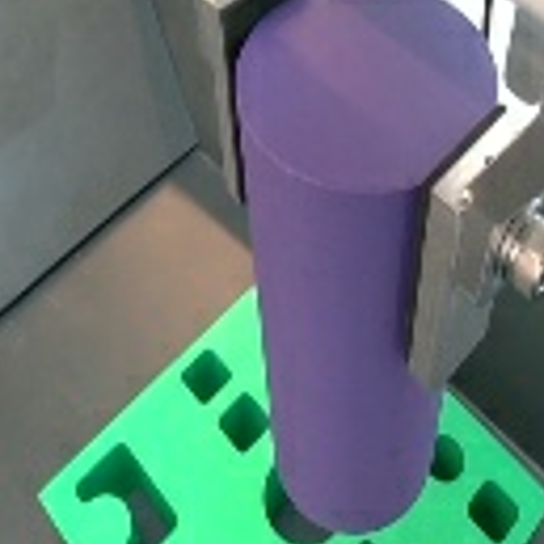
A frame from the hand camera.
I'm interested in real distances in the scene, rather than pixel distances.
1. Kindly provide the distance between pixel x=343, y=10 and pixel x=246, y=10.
0.019 m
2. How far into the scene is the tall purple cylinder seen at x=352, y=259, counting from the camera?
0.122 m
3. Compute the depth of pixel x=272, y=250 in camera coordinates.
0.132 m
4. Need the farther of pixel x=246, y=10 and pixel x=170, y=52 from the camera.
pixel x=170, y=52
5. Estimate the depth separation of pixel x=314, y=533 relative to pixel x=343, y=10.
0.299 m
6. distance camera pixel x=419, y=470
0.178 m
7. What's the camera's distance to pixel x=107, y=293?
0.554 m
